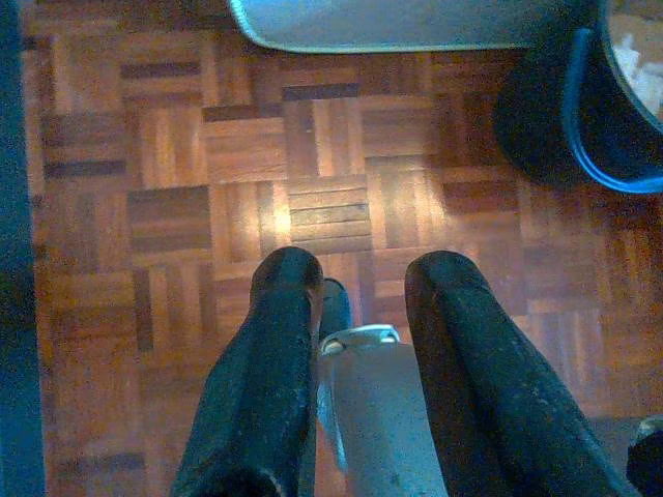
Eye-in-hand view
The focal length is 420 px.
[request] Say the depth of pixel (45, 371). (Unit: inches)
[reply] It's about 23.8 inches away.
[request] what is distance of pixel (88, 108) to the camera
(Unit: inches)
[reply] Approximately 24.9 inches.
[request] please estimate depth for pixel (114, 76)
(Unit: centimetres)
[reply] Estimated at 63.4 centimetres.
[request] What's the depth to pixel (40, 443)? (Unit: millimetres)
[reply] The depth is 587 millimetres.
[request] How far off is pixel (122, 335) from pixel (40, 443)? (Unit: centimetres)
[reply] About 18.0 centimetres.
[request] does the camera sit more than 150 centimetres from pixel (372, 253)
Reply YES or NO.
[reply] NO.
